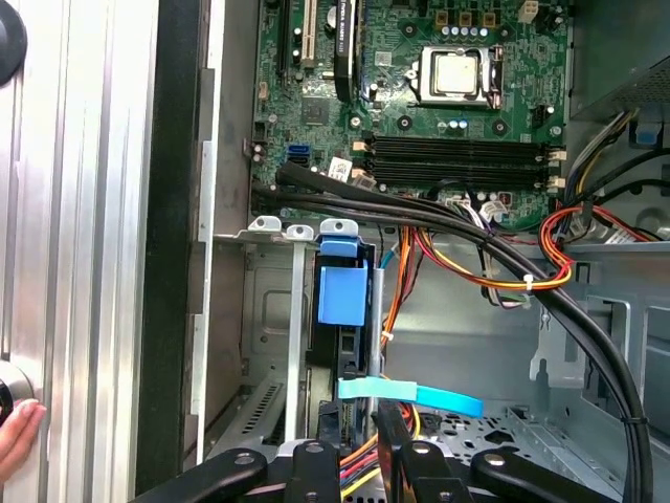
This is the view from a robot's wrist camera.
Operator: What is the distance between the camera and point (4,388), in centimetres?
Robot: Roughly 34.3 centimetres from the viewpoint.
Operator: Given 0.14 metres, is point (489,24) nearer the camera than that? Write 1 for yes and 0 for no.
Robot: 0
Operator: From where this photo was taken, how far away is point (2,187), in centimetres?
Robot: Approximately 35.5 centimetres.
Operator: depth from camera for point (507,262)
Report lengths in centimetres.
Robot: That's 26.0 centimetres.
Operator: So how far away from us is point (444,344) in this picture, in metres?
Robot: Depth: 0.344 metres.
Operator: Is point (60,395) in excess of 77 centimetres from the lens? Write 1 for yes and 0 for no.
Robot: 0
